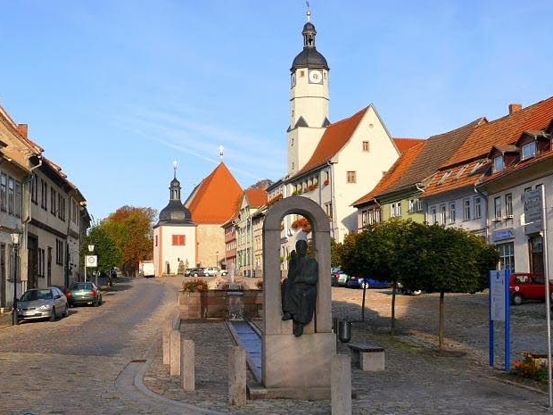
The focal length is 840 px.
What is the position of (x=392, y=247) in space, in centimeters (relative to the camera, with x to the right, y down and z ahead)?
(376, 131, 2744)

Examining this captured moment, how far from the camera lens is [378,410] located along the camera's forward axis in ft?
37.5

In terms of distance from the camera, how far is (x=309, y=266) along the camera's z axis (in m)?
12.6

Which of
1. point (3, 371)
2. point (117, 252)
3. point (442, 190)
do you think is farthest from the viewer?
point (117, 252)

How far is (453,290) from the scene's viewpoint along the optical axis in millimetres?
21653

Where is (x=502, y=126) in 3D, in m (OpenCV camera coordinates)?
(13.52, -4.85, 50.58)

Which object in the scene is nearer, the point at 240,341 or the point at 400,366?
the point at 400,366

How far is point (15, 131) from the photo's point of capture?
44739 mm

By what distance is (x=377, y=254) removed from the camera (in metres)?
27.8

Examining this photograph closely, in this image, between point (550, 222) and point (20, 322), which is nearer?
point (20, 322)

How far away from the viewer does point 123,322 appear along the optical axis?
3141 cm

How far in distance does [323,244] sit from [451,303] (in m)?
25.7

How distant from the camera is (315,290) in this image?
12.6m

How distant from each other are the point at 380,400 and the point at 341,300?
29353 mm

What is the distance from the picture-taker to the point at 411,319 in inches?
1233

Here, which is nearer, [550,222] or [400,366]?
[400,366]

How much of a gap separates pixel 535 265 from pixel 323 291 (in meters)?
30.7

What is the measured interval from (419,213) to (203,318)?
28.5 meters

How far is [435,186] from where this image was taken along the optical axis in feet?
178

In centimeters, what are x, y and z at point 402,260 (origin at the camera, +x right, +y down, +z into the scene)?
(329, 137, 2199)

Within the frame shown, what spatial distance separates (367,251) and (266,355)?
16.1 metres

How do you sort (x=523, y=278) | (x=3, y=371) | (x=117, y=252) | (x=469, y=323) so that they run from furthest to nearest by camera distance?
(x=117, y=252)
(x=523, y=278)
(x=469, y=323)
(x=3, y=371)

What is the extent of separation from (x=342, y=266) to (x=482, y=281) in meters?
9.36
